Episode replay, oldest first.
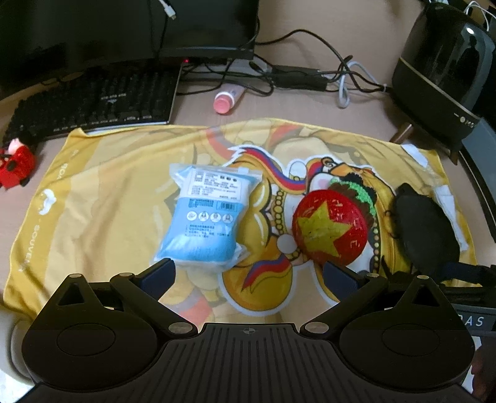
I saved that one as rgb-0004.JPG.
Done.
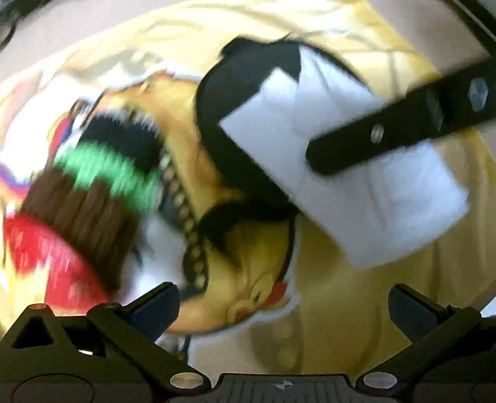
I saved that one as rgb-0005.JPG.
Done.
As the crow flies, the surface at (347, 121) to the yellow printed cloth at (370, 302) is 11 cm.
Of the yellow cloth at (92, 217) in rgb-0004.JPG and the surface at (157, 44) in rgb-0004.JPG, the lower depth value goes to the yellow cloth at (92, 217) in rgb-0004.JPG.
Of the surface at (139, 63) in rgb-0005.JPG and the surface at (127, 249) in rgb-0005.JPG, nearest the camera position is the surface at (127, 249) in rgb-0005.JPG.
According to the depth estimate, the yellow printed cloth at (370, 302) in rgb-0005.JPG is 18 cm from the camera.
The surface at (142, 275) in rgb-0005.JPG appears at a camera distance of 18 cm.
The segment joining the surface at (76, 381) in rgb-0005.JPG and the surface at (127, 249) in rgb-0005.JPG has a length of 11 cm.
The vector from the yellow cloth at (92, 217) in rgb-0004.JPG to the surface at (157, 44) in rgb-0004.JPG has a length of 28 cm.
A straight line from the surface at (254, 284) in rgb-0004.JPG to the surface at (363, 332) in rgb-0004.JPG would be 17 cm long.
